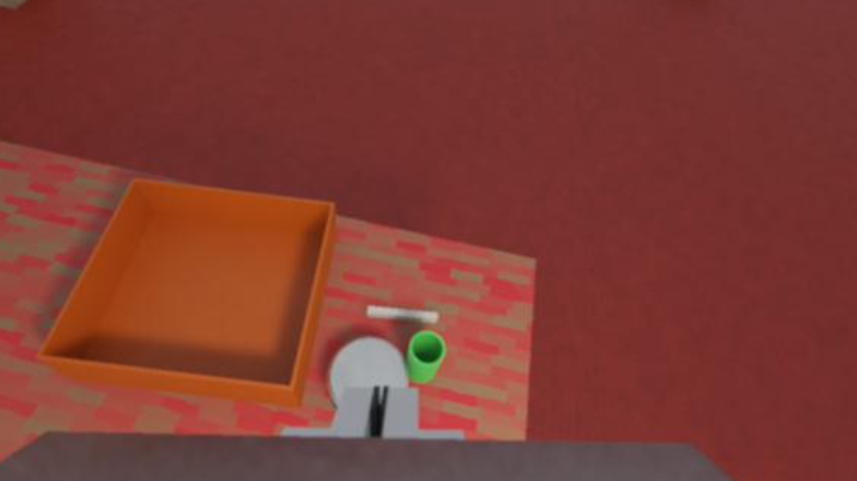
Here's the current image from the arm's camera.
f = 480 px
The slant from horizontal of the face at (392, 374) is 0 degrees.
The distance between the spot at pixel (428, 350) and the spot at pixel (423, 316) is 1.7 in.
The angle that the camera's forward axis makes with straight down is 32 degrees.
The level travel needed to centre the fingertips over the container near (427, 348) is 5.6 in.
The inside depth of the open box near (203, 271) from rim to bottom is 2.6 in.
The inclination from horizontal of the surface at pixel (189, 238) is 0 degrees.
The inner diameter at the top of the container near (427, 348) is 1.2 in.
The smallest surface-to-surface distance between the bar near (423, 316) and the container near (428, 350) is 1.5 in.
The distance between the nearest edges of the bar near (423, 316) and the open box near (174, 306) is 2.2 in.
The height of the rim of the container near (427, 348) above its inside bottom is 2.3 in.
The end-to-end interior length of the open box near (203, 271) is 9.3 in.
